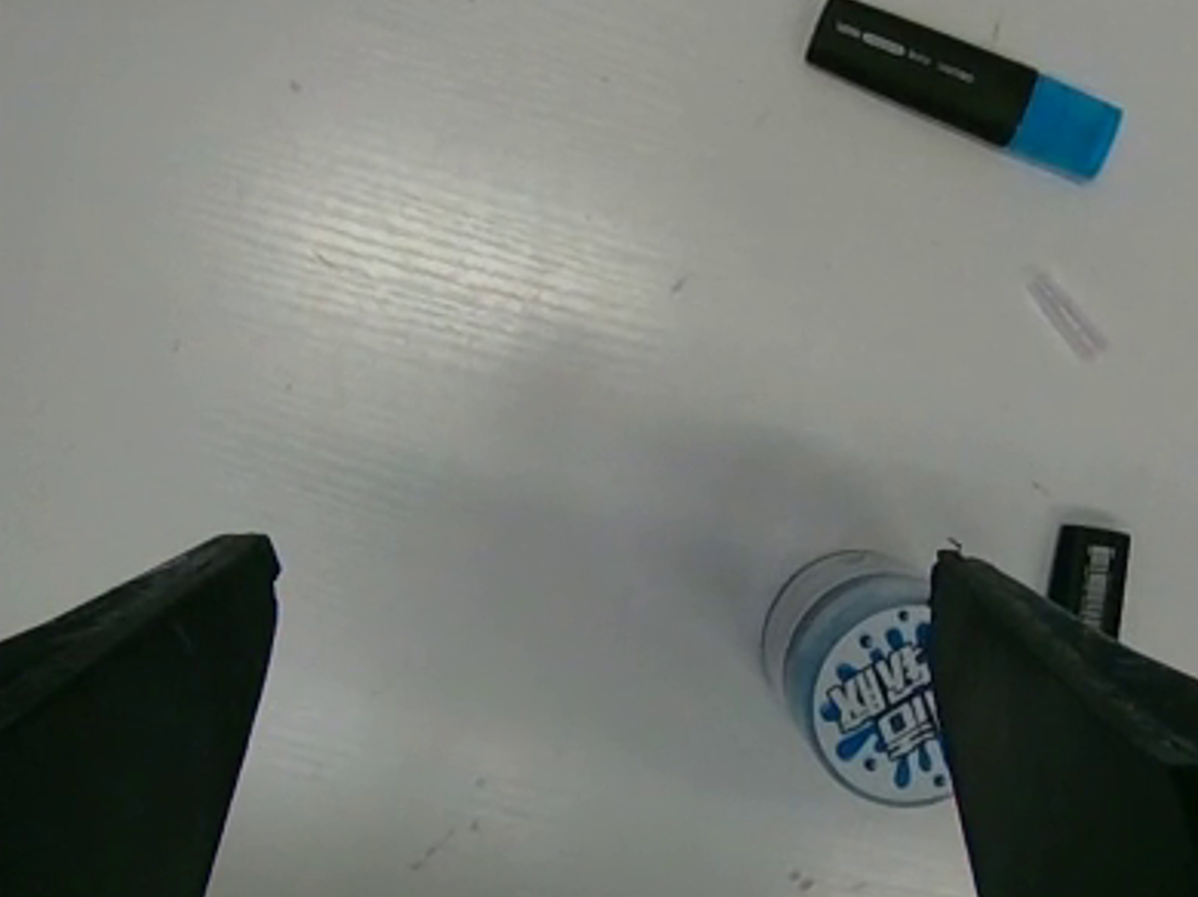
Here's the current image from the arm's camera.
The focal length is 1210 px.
How long do you think the blue-ended marker located at column 953, row 81 is? Roughly is fine.
Answer:
11 cm.
Tell me if the blue-ended marker located at column 953, row 81 would slide into a 6.3 cm opening without touching the sides.
Answer:
Yes.
